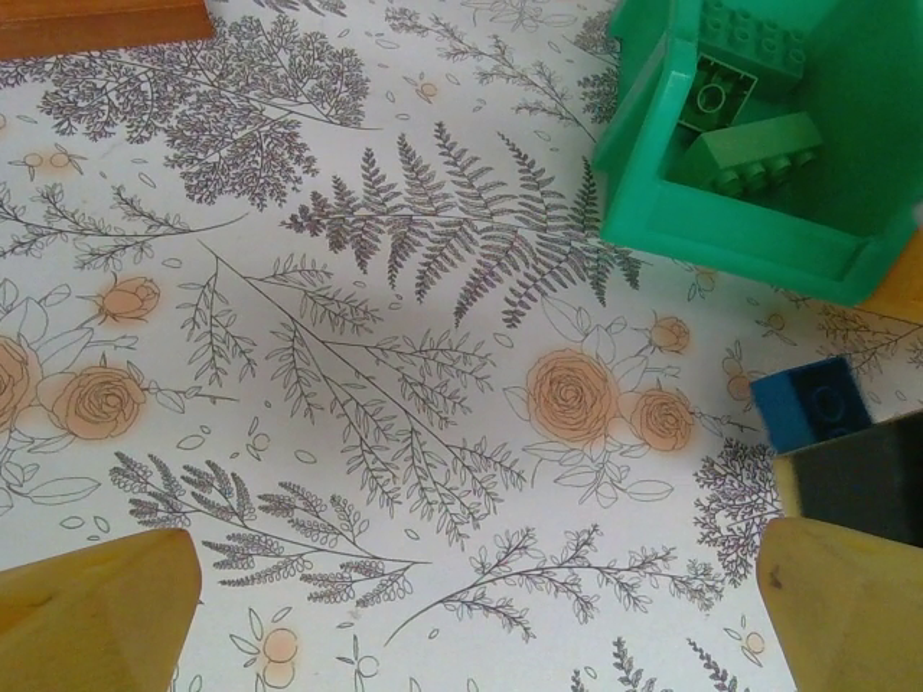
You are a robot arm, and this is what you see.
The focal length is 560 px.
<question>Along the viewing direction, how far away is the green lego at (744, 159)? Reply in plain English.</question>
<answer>Somewhere near 0.249 m.</answer>
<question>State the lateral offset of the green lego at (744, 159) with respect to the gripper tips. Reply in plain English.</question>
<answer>Maybe 0.122 m right.</answer>
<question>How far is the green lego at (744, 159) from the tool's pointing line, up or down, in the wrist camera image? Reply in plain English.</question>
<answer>0.039 m up relative to the gripper axis.</answer>
